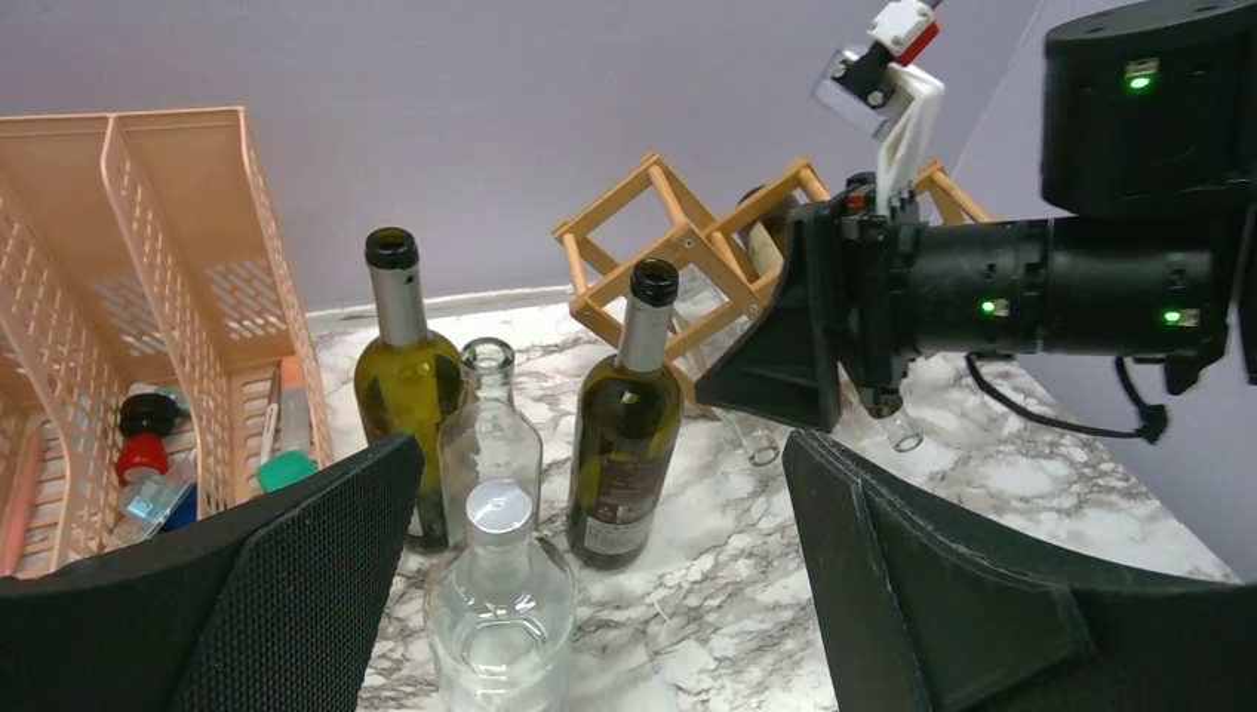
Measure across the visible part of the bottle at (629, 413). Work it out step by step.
Real size ≈ 6.9 cm
Endpoints: (578, 408), (680, 419)
Size in pixels = √((680 - 578)² + (419 - 408)²) = 103 px
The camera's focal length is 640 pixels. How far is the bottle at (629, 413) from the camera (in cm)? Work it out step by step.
Depth = focal length × real size / size in pixels = 640 × 6.9 / 103 = 42.9 cm
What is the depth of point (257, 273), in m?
0.57
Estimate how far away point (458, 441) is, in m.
0.38
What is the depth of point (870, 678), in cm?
10.2
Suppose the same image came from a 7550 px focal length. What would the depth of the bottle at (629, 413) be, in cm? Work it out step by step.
Depth = focal length × real size / size in pixels = 7550 × 6.9 / 103 = 505.8 cm
